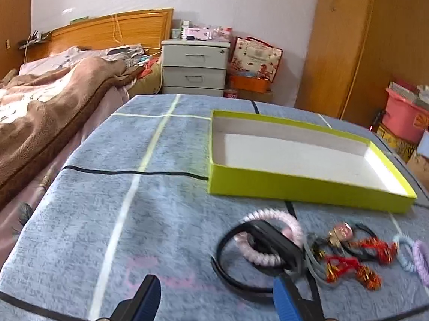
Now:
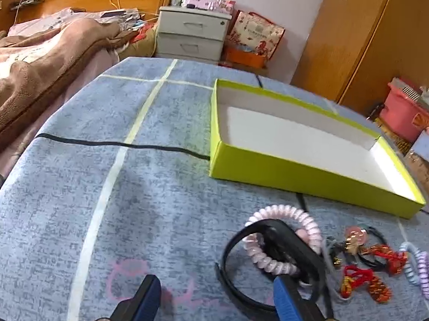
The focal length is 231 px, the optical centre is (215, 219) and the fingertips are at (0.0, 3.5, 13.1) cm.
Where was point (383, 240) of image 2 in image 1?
[373, 234]
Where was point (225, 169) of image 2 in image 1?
[221, 186]
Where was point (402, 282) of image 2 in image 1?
[396, 270]
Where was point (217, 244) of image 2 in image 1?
[214, 244]
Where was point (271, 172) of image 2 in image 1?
[262, 185]
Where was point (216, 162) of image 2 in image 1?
[213, 181]
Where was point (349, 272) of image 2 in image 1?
[334, 262]
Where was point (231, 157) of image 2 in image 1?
[225, 176]
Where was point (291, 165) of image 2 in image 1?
[281, 177]
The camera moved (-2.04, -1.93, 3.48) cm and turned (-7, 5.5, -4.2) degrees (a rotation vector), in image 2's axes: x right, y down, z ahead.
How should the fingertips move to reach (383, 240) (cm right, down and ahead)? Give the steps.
Match in image 1: (373, 234)
Lens distortion: too large to triangulate
Depth by eye ~ 18.8 cm
Right of the camera ~ 16.9 cm
Down from the camera ~ 2.1 cm
From the fingertips = (right, down, depth) - fingertips = (16.9, 2.1, 18.8) - (0.0, 3.5, 13.1) = (16.9, -1.4, 5.7) cm
Between the fingers? no
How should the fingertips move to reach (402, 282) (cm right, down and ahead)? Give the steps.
Match in image 1: (396, 270)
Lens distortion: too large to triangulate
Depth by eye ~ 16.5 cm
Right of the camera ~ 18.4 cm
Down from the camera ~ 6.2 cm
From the fingertips = (right, down, depth) - fingertips = (18.4, 6.2, 16.5) - (0.0, 3.5, 13.1) = (18.4, 2.7, 3.4) cm
Between the fingers? no
